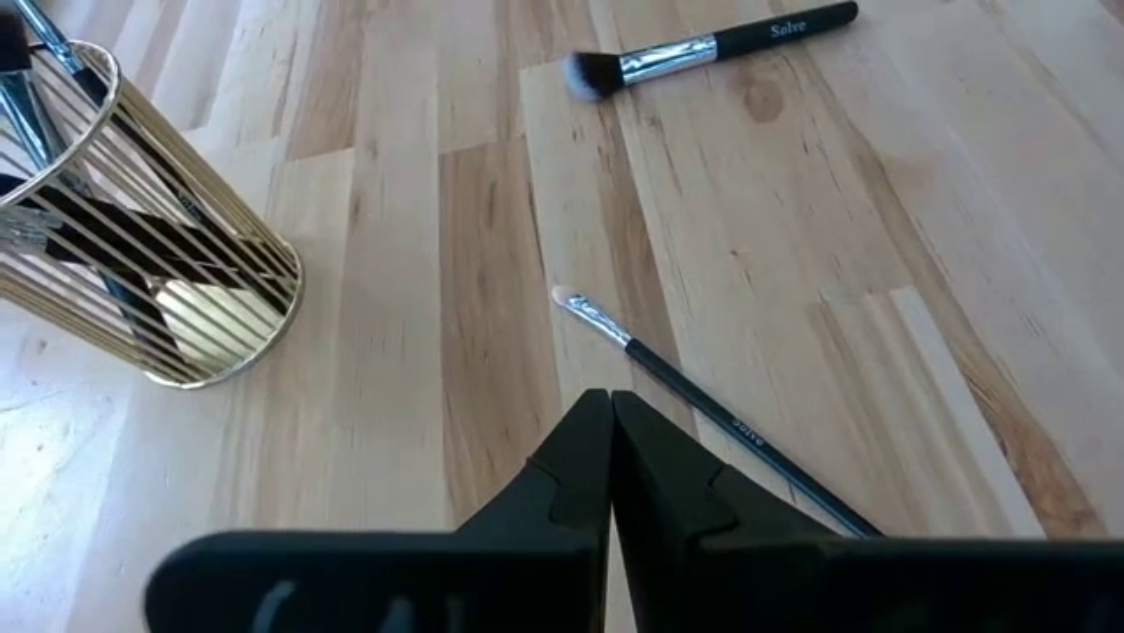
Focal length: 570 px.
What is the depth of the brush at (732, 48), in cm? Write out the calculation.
True span ≈ 12.8 cm
Edges: (568, 80), (834, 29)
Apparent span = √((834 − 568)² + (80 − 29)²) = 271 px
Depth = focal length × true span / apparent span = 570 × 12.8 / 271 = 26.9 cm
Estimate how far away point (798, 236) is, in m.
0.22
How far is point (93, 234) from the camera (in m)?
0.17
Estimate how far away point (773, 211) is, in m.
0.23
